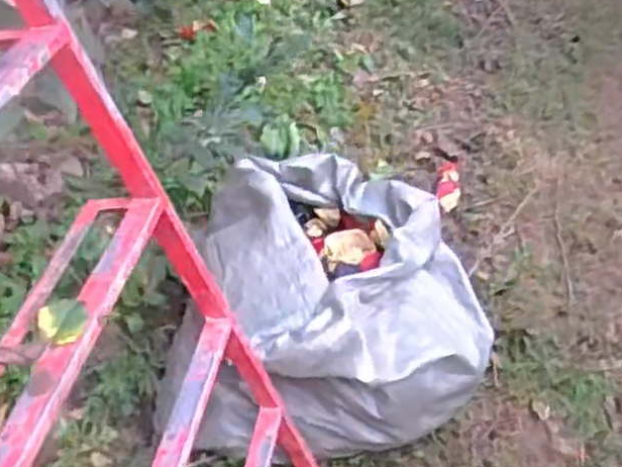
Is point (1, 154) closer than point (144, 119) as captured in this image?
Yes

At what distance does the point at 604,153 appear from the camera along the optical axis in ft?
8.317

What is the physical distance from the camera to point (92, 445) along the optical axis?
1.521 meters

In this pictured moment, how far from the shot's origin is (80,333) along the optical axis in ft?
2.856

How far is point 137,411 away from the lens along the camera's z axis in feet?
5.211

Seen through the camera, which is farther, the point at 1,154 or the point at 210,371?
the point at 1,154

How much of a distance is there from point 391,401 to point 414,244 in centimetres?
35.4

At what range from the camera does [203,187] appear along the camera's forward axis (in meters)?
2.197

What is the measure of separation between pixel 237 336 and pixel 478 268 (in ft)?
3.358

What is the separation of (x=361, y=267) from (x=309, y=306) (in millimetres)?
218

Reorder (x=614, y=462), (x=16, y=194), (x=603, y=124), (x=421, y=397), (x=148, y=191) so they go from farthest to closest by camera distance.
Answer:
(x=603, y=124), (x=16, y=194), (x=614, y=462), (x=421, y=397), (x=148, y=191)

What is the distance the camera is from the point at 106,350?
1657 millimetres

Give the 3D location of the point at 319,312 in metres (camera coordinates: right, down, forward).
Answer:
(0.016, 0.150, 1.445)

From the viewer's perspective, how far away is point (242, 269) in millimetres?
1546

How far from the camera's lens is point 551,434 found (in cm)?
168.8

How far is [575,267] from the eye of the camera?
2.126 m

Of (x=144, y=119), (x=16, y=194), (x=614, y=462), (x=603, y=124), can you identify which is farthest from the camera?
(x=603, y=124)

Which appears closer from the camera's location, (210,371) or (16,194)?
(210,371)

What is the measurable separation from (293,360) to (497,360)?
26.69 inches

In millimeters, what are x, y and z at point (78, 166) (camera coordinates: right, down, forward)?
(-634, -183, 2063)

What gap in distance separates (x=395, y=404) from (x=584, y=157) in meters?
1.408

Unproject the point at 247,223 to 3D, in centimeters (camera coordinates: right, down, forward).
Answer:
(-13.5, -2.1, 162.6)

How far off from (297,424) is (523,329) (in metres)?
0.678
